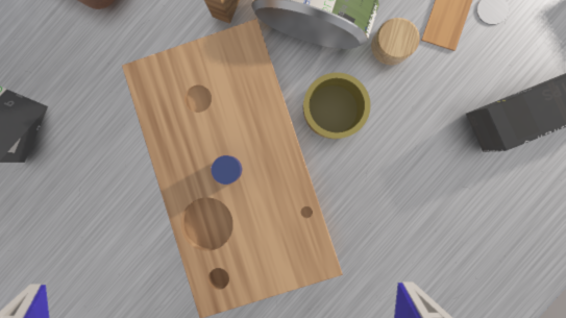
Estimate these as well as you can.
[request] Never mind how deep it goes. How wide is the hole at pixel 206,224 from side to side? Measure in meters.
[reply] 0.04
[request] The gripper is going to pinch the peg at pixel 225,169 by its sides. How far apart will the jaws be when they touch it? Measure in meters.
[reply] 0.02
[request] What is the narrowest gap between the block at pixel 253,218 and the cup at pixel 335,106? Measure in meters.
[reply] 0.01
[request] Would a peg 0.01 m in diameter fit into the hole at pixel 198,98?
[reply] yes
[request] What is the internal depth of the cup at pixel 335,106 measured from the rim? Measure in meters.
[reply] 0.03
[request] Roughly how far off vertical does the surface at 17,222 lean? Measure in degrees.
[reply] 90
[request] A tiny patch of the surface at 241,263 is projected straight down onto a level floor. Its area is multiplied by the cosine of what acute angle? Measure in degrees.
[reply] 0
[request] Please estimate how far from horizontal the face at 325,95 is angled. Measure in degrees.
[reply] 0
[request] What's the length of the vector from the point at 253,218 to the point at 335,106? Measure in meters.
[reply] 0.11
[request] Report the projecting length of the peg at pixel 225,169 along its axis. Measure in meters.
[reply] 0.02
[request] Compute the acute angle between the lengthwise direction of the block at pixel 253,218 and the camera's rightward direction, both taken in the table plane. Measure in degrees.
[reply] 72
